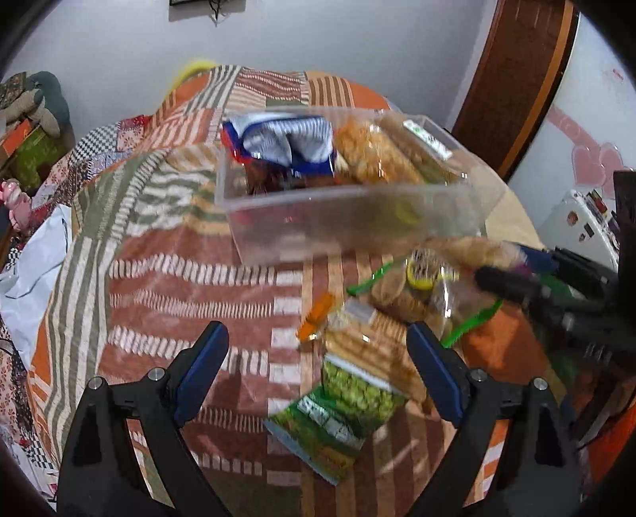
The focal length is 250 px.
[request] Measure the surface at (384, 405) to the surface at (394, 79), straight line. Measure in centimetres. Reply in plain English.
[reply] The estimated distance from the surface at (394, 79) to the surface at (384, 405) is 195 cm.
[request] camera to the surface at (235, 298) longer than camera to the surface at (384, 405)?
[reply] yep
[request] Estimate the camera's range to the surface at (331, 431). Measure in centimetres. Reply in plain English.
[reply] From the lens, the surface at (331, 431) is about 11 cm away.
[request] The surface at (408, 78) and the surface at (235, 298): distance? Measure in centimetres. Reply in plain English.
[reply] The distance separating the surface at (408, 78) and the surface at (235, 298) is roughly 199 cm.
